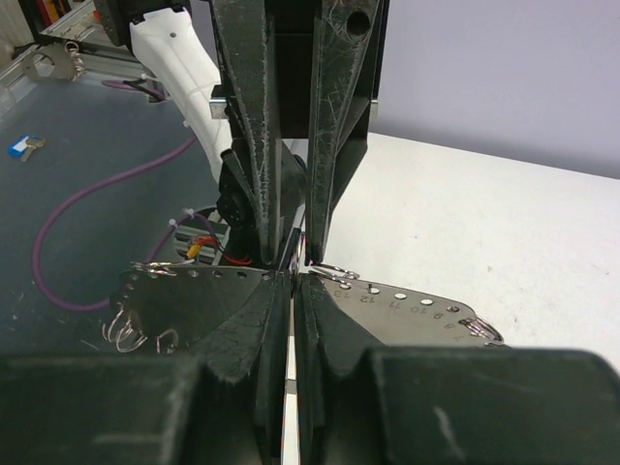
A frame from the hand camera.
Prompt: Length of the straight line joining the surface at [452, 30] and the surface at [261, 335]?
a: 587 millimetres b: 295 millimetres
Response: a: 587 millimetres

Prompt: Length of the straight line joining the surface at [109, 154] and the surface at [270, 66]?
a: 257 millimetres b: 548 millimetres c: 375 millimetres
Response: b: 548 millimetres

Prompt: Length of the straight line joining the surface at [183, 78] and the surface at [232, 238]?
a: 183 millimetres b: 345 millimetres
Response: a: 183 millimetres

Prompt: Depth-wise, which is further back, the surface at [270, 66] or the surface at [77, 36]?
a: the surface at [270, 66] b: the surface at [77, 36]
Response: b: the surface at [77, 36]

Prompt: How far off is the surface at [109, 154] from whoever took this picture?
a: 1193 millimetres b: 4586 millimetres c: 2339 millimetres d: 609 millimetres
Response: d: 609 millimetres

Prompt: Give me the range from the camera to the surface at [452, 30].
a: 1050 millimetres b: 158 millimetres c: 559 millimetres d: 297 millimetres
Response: c: 559 millimetres

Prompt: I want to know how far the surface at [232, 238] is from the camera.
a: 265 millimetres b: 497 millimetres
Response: b: 497 millimetres

